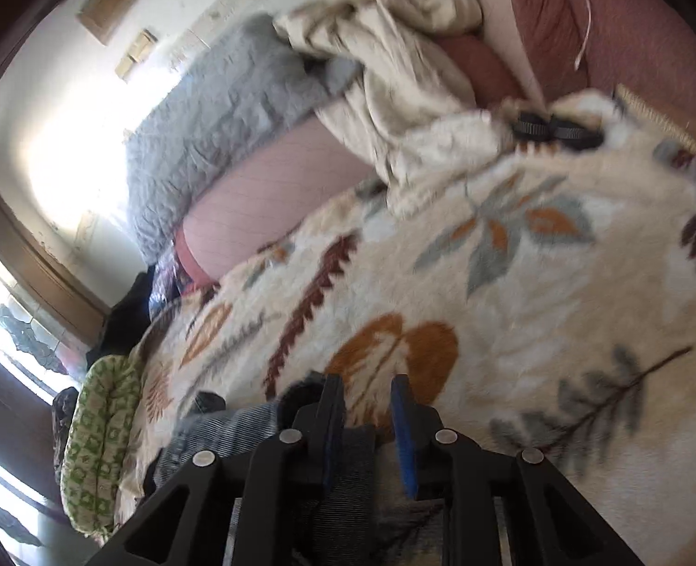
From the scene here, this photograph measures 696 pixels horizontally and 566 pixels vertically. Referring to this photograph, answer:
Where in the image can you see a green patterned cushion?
(101, 435)

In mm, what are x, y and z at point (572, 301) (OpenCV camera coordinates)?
(146, 9, 144)

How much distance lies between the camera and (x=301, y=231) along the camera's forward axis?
1.486ft

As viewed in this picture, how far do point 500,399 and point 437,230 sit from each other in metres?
0.177

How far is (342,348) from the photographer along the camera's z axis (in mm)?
249

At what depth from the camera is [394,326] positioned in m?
0.229

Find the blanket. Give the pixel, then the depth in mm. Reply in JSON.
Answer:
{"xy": [497, 304], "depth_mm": 181}

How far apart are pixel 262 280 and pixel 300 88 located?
12.41 inches

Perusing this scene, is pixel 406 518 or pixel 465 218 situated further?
pixel 465 218

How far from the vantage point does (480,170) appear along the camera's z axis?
0.286 m

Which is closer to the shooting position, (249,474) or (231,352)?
(249,474)

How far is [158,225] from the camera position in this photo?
564 millimetres

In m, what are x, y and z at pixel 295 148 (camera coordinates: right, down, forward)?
(-0.090, -0.227, 0.440)

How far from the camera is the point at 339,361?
0.792 ft

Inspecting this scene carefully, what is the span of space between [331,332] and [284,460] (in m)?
0.206

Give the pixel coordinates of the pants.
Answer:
[246,435]

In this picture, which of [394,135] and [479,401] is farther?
[394,135]

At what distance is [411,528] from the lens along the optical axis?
0.117 m

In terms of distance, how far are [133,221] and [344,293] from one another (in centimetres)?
61.6

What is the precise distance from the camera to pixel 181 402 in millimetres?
384
